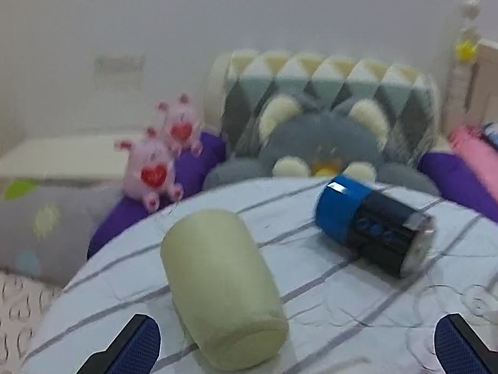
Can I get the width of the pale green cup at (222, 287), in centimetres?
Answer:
Approx. 7.5 cm.
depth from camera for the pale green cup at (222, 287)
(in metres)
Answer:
Approx. 0.212 m.
